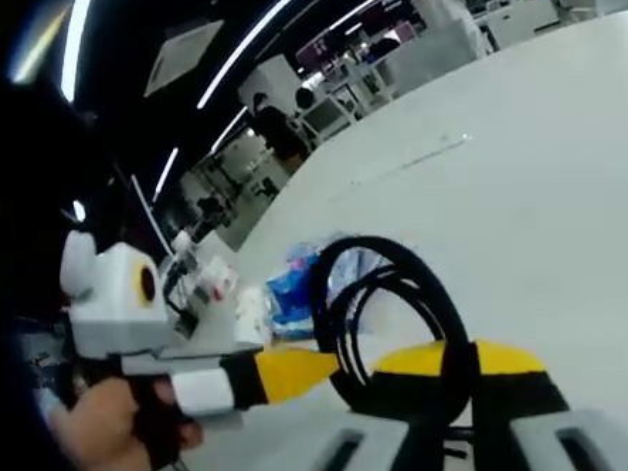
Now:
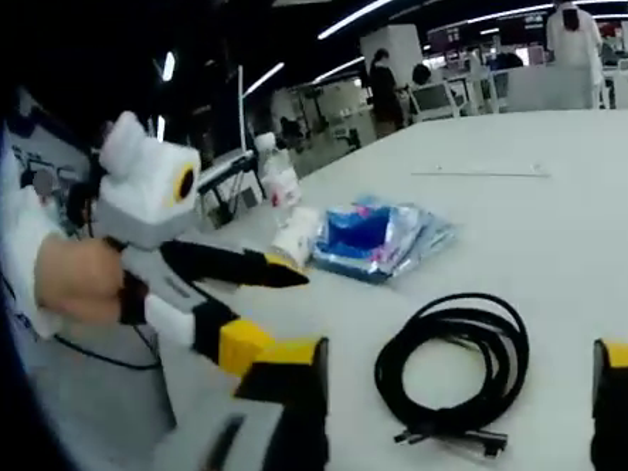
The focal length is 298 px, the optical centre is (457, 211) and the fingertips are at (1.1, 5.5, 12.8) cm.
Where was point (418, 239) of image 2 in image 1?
[360, 268]
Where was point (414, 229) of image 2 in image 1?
[352, 259]
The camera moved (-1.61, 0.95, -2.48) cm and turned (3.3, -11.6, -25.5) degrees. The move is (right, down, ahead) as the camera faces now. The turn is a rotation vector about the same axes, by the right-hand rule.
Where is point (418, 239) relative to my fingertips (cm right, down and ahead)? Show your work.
In image 1: (360, 268)
Lens distortion: too large to triangulate
Depth ≈ 33.1 cm
Right of the camera = (x - centre x) · depth / focal length = (418 - 457) · 33.1 / 298 = -4.3 cm
Down from the camera = (y - centre y) · depth / focal length = (239 - 211) · 33.1 / 298 = 3.1 cm
From the fingertips = (right, down, depth) - fingertips = (-4.3, 3.1, 33.1) - (1.1, 5.5, 12.8) = (-5.4, -2.4, 20.3) cm
Between the fingers? no
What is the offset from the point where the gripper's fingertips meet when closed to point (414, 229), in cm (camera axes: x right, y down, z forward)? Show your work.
In image 1: (352, 259)
Lens distortion: too large to triangulate
Depth ≈ 33.0 cm
Right of the camera = (x - centre x) · depth / focal length = (414 - 457) · 33.0 / 298 = -4.8 cm
Down from the camera = (y - centre y) · depth / focal length = (229 - 211) · 33.0 / 298 = 2.0 cm
From the fingertips = (right, down, depth) - fingertips = (-4.8, 2.0, 33.0) - (1.1, 5.5, 12.8) = (-5.9, -3.5, 20.2) cm
Between the fingers? no
